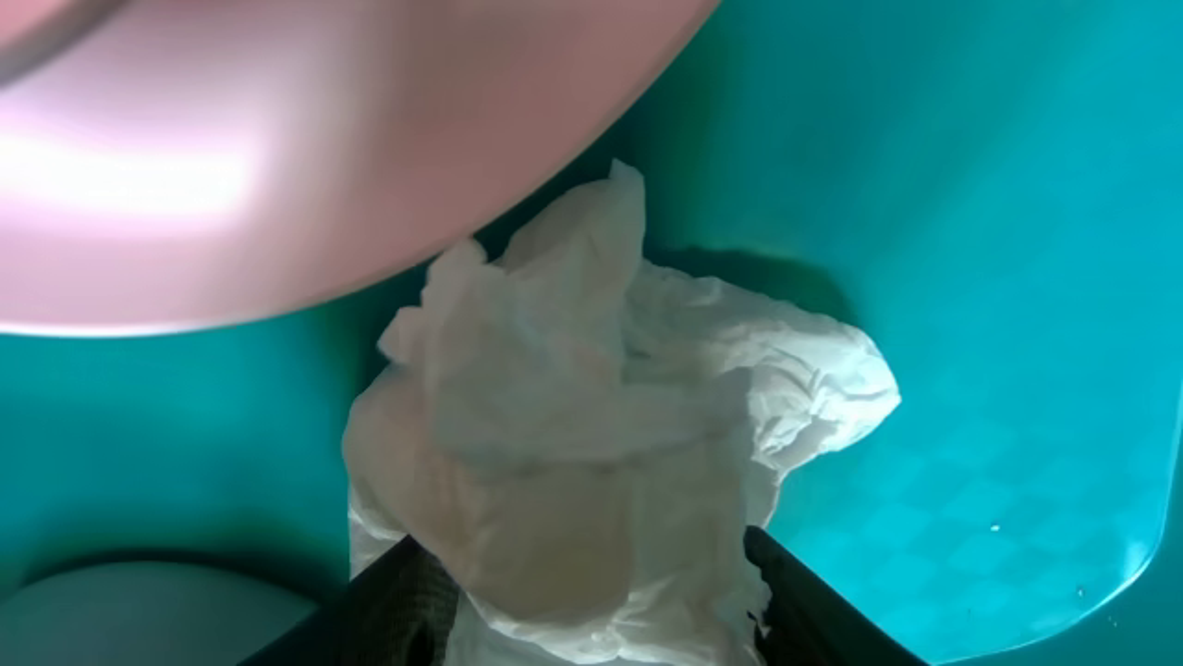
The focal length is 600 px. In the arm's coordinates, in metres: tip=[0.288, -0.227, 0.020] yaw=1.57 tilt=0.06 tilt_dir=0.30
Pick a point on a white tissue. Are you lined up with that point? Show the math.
White tissue: pixel (588, 422)
Going straight down, the gripper lands at: (585, 444)
Error right in the image ≈ 0.000 m
Error up in the image ≈ 0.029 m
Image right, in the arm's axes = (cos(yaw), sin(yaw)) = (cos(1.57), sin(1.57)) = (0.001, 1.000)
Image up, in the arm's axes = (-sin(yaw), cos(yaw)) = (-1.000, 0.001)
Move = error right · image right + error up · image up = 0.000 · (0.001, 1.000) + 0.029 · (-1.000, 0.001) = (-0.029, 0.000) m
Goal = tip + move = (0.288, -0.227) + (-0.029, 0.000) = (0.259, -0.227) m
Distance to move = √((-0.029)² + 0.000²) = 0.029 m
Lined up (within 0.02 m)? 0.029 ≥ 0.02, so no
